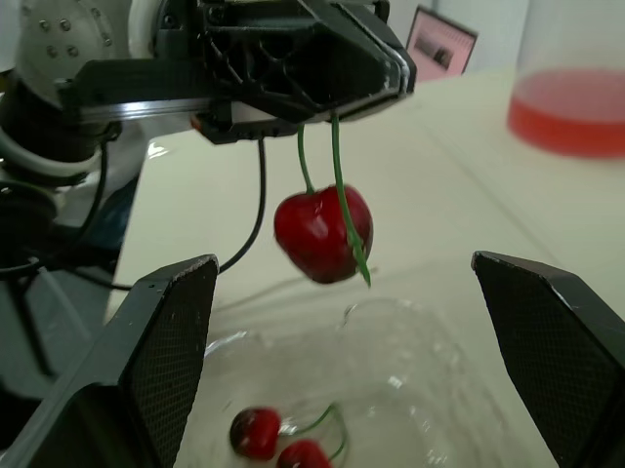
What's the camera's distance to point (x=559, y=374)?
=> about 68mm
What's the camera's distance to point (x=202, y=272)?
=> about 90mm
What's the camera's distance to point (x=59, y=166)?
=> about 233mm
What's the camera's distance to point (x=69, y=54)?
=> about 182mm
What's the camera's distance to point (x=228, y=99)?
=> about 120mm
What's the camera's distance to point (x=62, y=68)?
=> about 185mm
